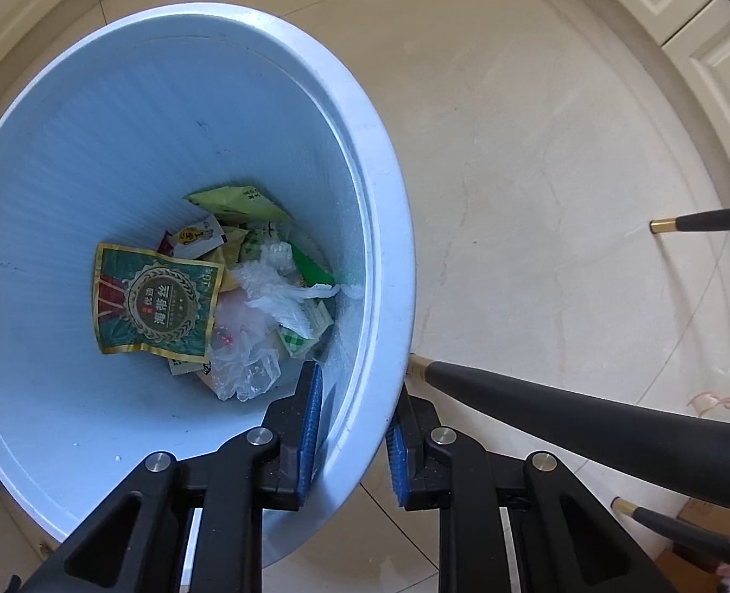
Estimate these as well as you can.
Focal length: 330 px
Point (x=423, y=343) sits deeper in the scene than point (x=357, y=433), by 0.287 metres.
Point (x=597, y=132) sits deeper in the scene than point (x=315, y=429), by 0.299 metres.
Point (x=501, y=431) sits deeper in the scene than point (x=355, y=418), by 0.277 metres.
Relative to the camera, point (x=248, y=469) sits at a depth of 0.068 metres.
